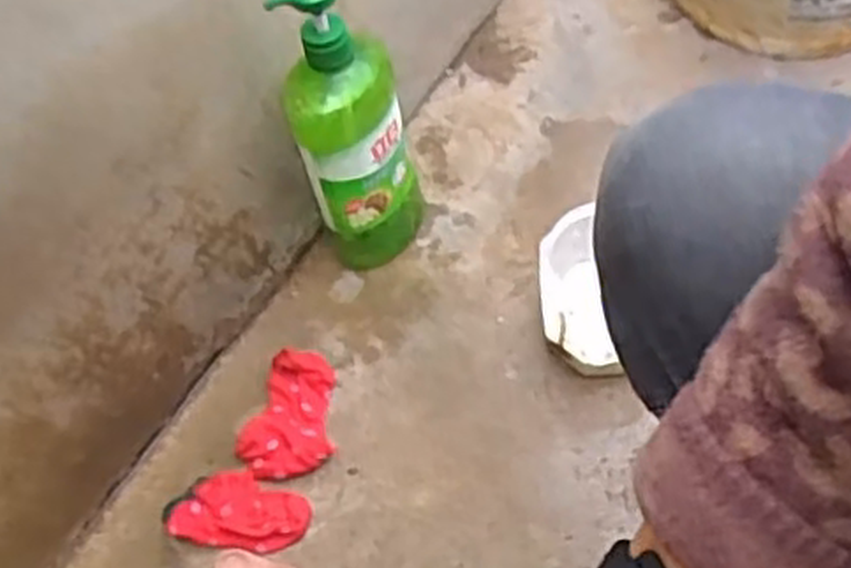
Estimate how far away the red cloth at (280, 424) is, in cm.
80.9
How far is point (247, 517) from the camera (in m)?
0.75
